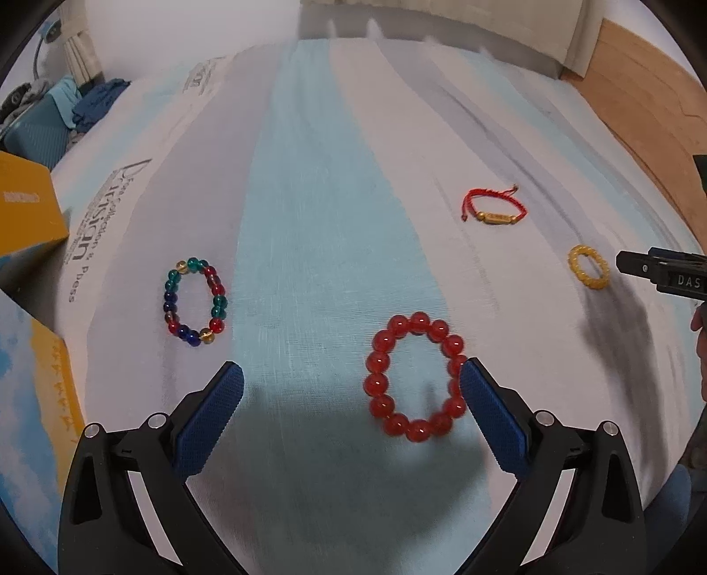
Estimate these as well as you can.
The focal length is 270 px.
Q: In this photo, does the bed at (309, 177) lie less than 50 centimetres from the point the shot was taken from?
A: Yes
Q: In this photo, does the point at (266, 281) lie less than 9.5 centimetres from the point the shot was taken from?
A: No
Q: In this photo, does the point at (223, 418) lie less than 5 centimetres from the point the shot was taken from?
A: No
Q: In this photo, does the point at (205, 436) lie less than 4.7 centimetres from the point the shot was taken from?
A: No
